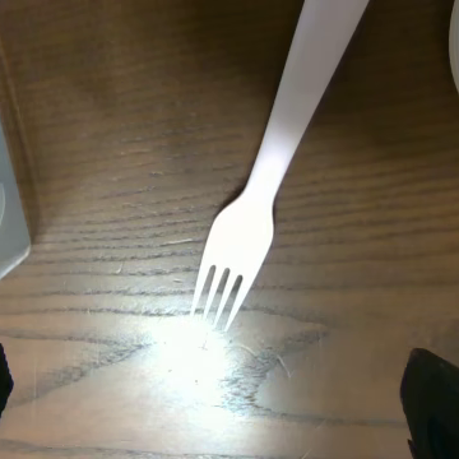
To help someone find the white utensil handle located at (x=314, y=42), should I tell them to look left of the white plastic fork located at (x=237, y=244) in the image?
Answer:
no
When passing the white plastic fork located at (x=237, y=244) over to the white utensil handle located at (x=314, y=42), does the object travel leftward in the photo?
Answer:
no
